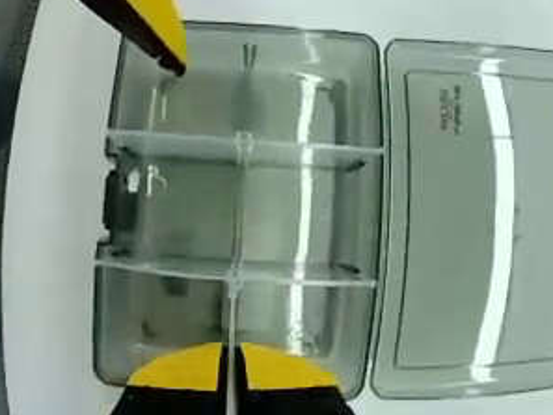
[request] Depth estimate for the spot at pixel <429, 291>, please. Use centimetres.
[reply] 16.8 cm.
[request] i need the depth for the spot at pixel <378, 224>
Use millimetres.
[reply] 159 mm.
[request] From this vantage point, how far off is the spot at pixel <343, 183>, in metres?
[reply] 0.202 m.
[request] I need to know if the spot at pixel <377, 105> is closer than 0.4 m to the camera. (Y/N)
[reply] Y.
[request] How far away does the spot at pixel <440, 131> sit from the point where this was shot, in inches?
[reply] 6.7 in.
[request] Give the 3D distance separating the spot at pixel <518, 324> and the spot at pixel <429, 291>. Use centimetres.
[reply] 5.3 cm.
